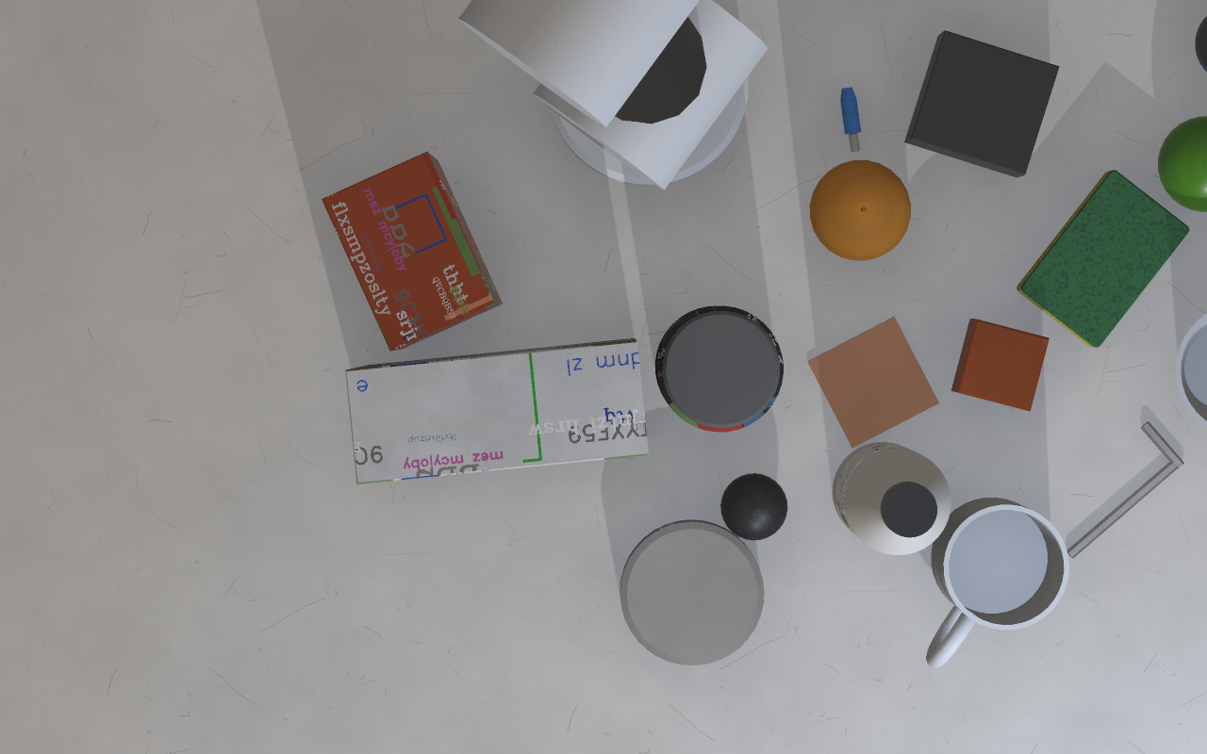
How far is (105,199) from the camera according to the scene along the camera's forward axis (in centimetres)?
256.2

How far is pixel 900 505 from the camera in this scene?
2334 millimetres

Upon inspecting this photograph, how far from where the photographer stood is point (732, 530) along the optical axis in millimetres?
2539

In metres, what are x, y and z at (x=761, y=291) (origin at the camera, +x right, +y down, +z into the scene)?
(0.094, -0.051, 2.563)

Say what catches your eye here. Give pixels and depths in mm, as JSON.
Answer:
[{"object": "box", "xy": [412, 251], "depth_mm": 2402}, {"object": "sponge", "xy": [1102, 258], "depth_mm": 2533}]

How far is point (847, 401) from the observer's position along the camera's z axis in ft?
8.40

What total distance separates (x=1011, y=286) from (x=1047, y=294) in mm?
35

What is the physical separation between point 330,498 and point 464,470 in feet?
0.76

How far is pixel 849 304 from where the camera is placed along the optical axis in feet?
8.41

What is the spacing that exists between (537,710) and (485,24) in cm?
60.1

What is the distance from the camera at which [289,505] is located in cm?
256.5

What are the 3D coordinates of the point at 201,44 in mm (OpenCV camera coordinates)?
(-240, -198, 2561)

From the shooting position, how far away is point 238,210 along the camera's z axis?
100.88 inches

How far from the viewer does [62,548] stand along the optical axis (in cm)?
256.6
